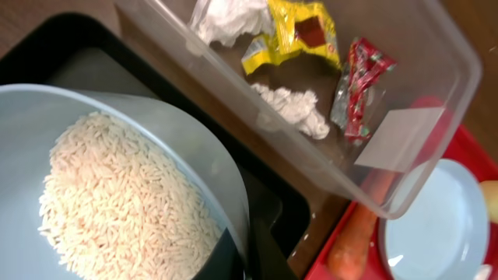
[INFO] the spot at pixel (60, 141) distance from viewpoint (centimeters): 12
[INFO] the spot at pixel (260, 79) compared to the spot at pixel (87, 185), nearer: spot at pixel (87, 185)
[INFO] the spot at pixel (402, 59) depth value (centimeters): 28
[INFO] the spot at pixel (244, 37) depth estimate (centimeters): 27
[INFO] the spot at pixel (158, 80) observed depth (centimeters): 21
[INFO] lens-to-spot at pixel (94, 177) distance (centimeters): 12
